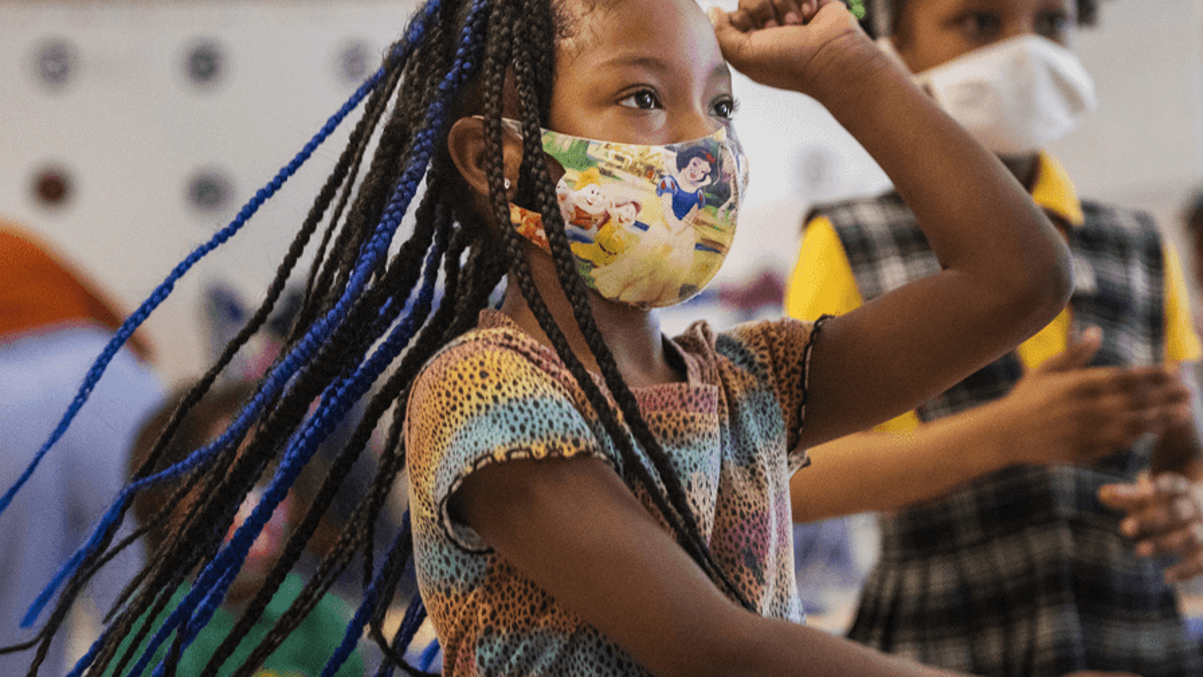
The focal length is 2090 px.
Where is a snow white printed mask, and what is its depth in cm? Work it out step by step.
Pixel: (643, 212)
Opposite edges: (512, 207), (735, 215)
Size in pixels = √((735 - 512)² + (215 - 207)²) = 223 px
Physical size ≈ 11.3 cm
Depth = focal length · physical size / size in pixels = 2090 · 11.3 / 223 = 105.9 cm
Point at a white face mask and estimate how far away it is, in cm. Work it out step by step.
Pixel: (1013, 92)
Opposite edges: (913, 78), (1096, 97)
Size in pixels = √((1096 - 913)² + (97 - 78)²) = 184 px
Physical size ≈ 13.2 cm
Depth = focal length · physical size / size in pixels = 2090 · 13.2 / 184 = 149.9 cm
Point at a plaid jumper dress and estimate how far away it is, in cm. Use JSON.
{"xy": [1000, 603], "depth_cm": 150.3}
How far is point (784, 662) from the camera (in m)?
0.938
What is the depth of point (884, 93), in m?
1.121
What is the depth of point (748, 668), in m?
0.938
